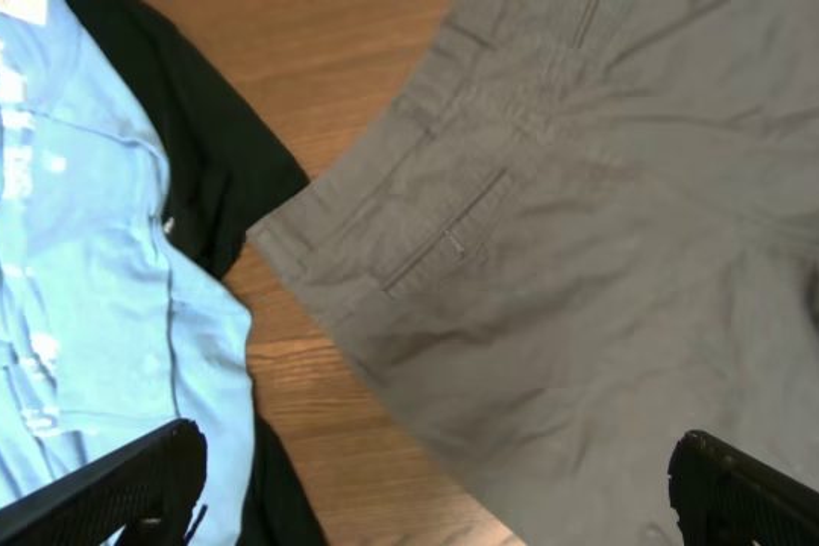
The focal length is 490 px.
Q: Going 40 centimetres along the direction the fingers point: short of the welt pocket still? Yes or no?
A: No
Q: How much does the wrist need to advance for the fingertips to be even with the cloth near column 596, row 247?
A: Around 27 centimetres
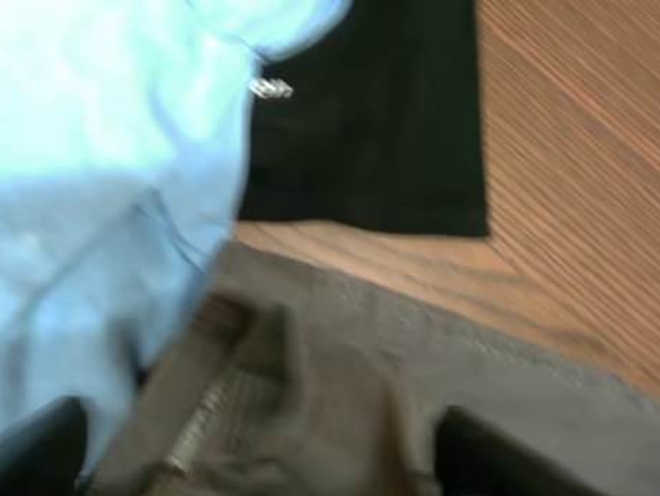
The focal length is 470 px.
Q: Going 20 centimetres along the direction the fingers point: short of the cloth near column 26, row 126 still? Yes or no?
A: No
